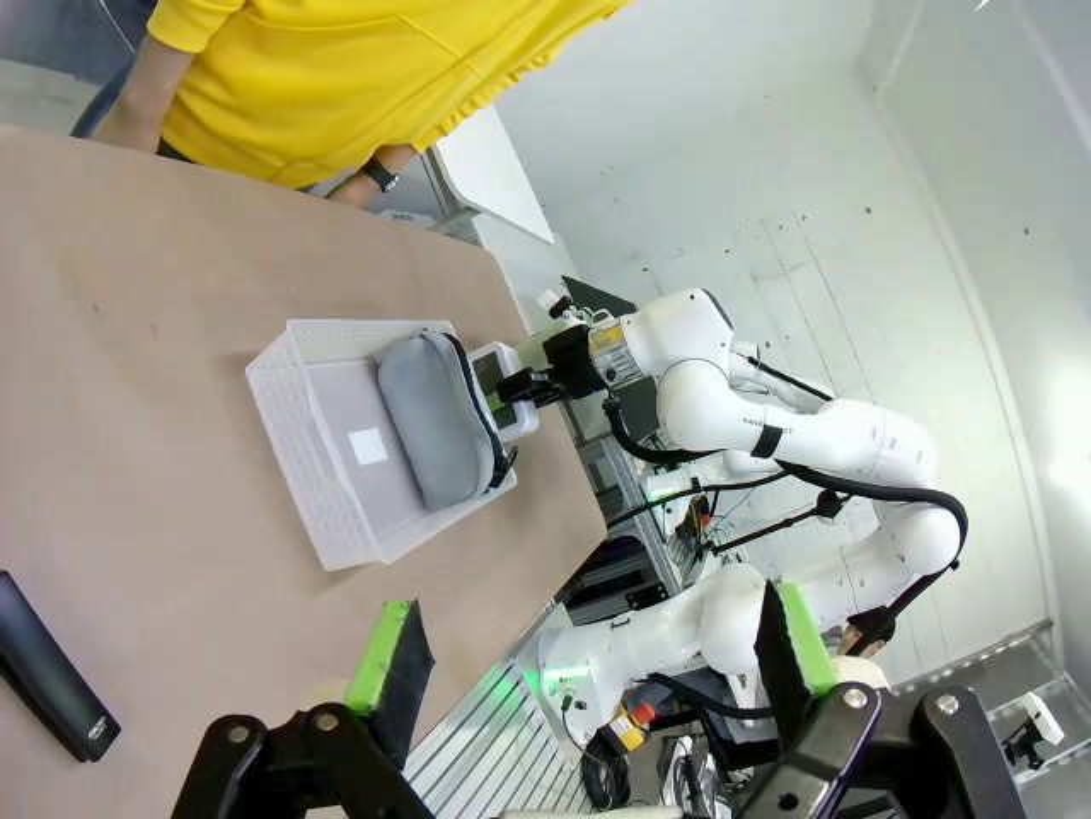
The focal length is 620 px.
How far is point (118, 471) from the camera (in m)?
0.352
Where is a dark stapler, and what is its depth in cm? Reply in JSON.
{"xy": [51, 674], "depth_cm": 22.5}
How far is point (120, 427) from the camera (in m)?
0.365
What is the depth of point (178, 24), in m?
0.432
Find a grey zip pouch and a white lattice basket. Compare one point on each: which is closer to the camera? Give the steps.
Grey zip pouch: pixel (435, 418), depth ≈ 65.3 cm
White lattice basket: pixel (324, 470), depth ≈ 47.6 cm
Comparison: 47.6 < 65.3
Closer to the camera: white lattice basket
